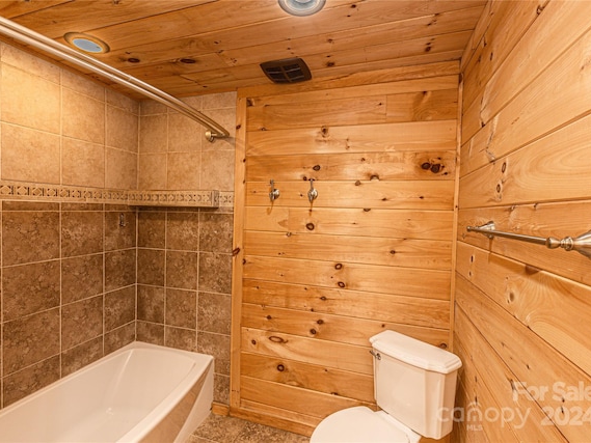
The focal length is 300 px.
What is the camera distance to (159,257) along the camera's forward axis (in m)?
2.24

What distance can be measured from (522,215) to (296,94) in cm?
147

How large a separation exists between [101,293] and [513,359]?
2.28m

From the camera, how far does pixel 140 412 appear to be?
201cm

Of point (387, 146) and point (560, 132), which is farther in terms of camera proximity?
point (387, 146)

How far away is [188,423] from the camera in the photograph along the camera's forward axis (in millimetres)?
1871

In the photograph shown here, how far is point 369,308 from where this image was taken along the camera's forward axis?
5.95 feet

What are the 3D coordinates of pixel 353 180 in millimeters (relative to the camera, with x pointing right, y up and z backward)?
(351, 252, -1830)

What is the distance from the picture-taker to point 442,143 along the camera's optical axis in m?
1.70

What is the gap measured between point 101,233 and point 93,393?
1.05 m

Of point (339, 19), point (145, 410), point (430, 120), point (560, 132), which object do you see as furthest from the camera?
point (145, 410)

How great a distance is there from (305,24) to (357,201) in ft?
3.15

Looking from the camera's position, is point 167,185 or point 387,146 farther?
point 167,185

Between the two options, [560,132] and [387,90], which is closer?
[560,132]

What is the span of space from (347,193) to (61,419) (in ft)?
7.11

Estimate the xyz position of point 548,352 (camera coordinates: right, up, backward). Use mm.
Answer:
(593, -307, -720)

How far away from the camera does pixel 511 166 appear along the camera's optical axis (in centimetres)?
97

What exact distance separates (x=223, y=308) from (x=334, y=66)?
171 centimetres

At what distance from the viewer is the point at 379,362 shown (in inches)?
61.7

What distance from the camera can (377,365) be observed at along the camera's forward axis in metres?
1.59

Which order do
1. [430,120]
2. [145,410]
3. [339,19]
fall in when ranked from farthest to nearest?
[145,410]
[430,120]
[339,19]

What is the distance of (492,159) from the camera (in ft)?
3.78

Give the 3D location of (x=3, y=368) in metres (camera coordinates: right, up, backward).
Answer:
(-1.49, -0.76, -1.50)
